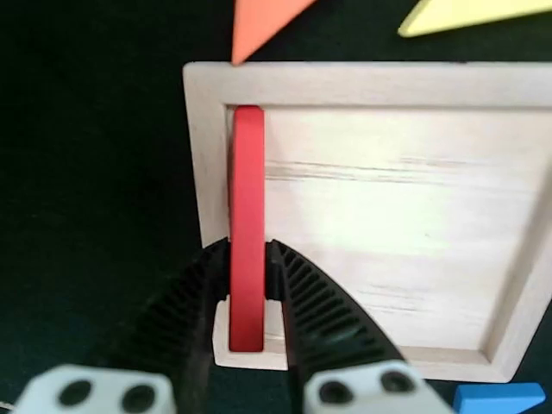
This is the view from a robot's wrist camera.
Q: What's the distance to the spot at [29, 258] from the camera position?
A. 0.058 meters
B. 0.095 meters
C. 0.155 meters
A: C
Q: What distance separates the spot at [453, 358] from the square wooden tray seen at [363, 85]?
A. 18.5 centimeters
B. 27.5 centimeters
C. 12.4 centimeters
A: C
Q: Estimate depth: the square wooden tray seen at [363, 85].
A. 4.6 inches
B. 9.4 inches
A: A
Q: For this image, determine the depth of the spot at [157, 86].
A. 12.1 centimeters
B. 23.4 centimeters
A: A
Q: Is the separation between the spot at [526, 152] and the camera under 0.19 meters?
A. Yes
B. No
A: A
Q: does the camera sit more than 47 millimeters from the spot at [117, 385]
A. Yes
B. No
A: A
